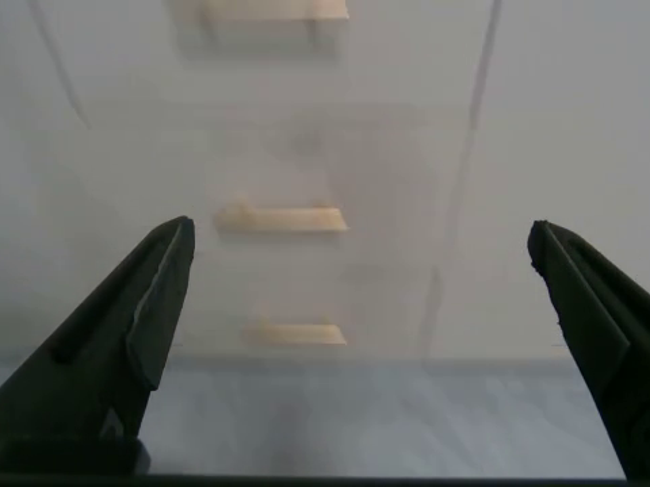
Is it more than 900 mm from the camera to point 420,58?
nope
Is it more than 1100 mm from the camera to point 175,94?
nope
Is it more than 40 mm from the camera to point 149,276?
yep
